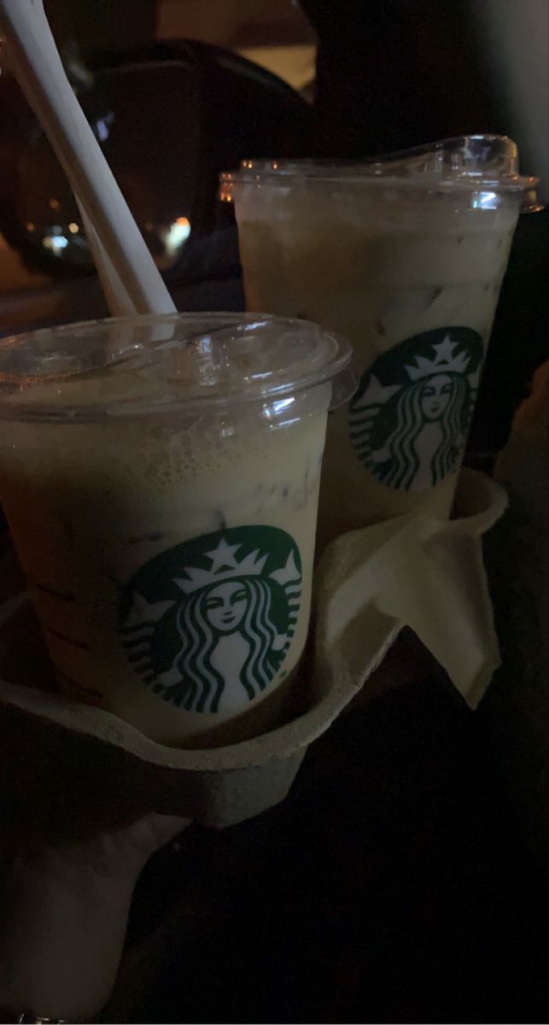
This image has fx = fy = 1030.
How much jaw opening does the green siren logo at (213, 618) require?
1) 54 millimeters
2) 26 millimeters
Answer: 1
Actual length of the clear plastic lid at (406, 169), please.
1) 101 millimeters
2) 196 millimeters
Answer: 1
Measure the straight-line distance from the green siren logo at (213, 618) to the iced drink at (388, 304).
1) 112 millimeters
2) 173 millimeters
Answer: 1
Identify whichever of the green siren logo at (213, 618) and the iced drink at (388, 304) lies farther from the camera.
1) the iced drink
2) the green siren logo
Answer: 1
